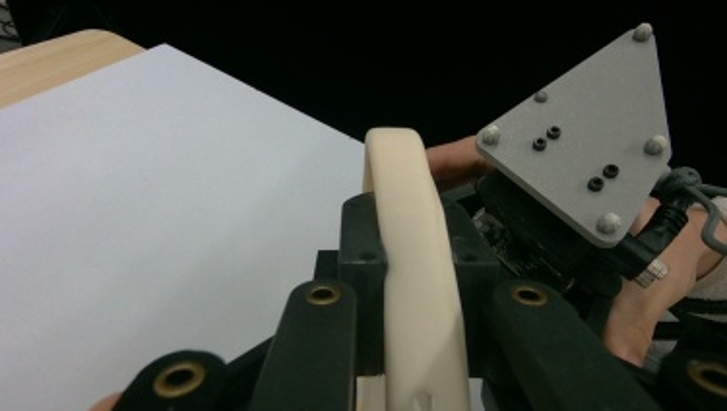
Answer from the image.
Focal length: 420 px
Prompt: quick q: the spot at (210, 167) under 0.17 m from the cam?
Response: No.

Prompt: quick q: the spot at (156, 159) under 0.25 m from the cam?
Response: No.

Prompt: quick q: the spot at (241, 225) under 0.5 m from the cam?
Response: Yes.

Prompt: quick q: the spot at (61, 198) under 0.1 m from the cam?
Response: No.

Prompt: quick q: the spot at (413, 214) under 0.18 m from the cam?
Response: Yes.

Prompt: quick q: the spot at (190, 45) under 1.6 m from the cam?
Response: Yes.

